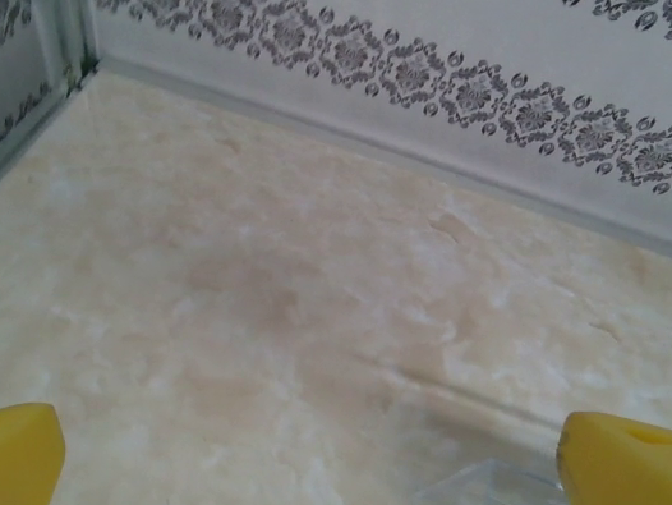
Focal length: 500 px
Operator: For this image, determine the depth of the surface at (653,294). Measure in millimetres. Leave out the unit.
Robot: 474
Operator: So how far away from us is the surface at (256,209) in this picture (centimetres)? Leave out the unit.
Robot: 42.0
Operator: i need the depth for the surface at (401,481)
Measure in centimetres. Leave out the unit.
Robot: 32.0
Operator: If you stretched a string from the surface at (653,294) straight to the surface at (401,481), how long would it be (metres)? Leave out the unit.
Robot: 0.312
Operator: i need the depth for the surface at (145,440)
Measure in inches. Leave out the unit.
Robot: 11.6
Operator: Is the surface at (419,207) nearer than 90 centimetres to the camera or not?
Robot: Yes.
